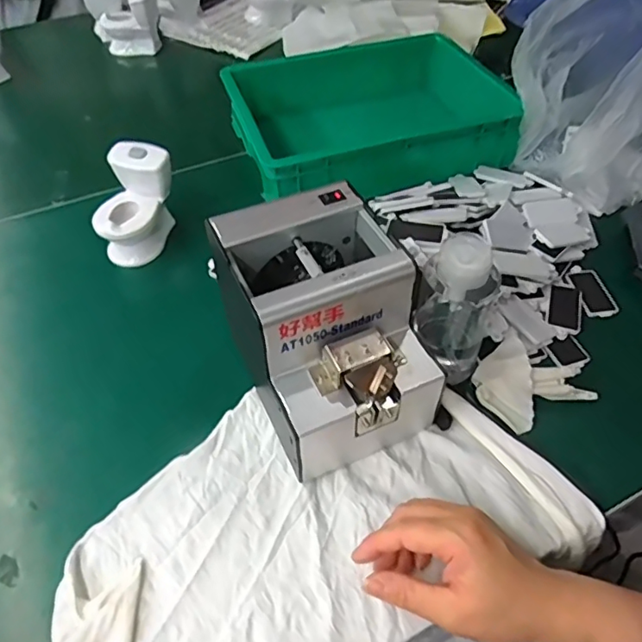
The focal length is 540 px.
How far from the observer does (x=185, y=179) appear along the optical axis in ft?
2.305

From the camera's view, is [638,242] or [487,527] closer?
[487,527]

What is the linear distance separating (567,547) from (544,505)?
0.110 feet

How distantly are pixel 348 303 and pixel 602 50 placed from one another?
0.520 metres

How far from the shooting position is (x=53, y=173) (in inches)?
28.57

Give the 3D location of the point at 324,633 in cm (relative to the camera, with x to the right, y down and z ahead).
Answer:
(0.3, 21.3, 37.1)

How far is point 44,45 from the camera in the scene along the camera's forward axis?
1.034 metres

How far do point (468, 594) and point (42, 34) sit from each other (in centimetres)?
121.6

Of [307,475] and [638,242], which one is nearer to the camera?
[307,475]

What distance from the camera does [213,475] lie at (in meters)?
0.446

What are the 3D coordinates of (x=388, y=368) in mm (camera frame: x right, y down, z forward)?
(50, 36, 404)

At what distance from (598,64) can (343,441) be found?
56.6cm

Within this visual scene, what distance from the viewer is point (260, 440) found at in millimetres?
467

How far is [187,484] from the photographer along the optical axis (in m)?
0.442

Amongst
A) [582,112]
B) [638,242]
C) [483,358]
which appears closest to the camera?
[483,358]

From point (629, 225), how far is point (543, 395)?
24.4 cm

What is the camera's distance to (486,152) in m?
0.667

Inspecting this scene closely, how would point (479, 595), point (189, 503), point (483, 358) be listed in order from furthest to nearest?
1. point (483, 358)
2. point (189, 503)
3. point (479, 595)

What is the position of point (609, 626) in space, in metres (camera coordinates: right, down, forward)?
(0.179, 0.189, 0.338)

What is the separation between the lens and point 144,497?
43.6 cm

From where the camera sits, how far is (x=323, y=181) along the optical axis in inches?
24.37

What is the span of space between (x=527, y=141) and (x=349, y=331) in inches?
15.95

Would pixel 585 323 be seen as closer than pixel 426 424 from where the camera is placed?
No
